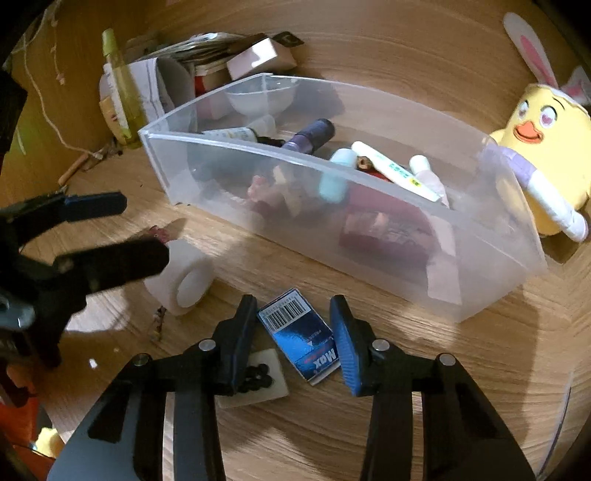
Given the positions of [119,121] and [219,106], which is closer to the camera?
[219,106]

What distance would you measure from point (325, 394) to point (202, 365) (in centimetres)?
6.7

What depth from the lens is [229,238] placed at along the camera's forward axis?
16.1cm

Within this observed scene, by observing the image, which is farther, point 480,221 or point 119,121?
point 119,121

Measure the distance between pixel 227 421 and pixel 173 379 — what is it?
0.052m

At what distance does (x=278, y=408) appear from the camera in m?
0.094

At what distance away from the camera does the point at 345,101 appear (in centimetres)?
19.0

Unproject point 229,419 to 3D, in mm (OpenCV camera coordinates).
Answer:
(-32, 88, 90)

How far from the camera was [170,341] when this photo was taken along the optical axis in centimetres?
11.5

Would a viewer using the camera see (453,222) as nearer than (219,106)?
Yes

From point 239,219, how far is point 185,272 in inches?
2.52

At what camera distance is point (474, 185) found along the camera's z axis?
0.534 feet

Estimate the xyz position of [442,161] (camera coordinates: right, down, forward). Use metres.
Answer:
(0.153, -0.086, 0.182)

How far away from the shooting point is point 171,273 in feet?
0.334

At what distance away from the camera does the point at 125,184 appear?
0.220 metres

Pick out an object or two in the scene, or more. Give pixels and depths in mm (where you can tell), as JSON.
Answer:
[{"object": "clear plastic bin", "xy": [480, 281]}, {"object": "yellow bunny plush", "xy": [535, 155]}, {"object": "white tape roll", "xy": [184, 276], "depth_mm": 105}]

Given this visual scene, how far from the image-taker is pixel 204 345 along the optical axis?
0.249 ft

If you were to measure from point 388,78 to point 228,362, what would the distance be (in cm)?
34.7
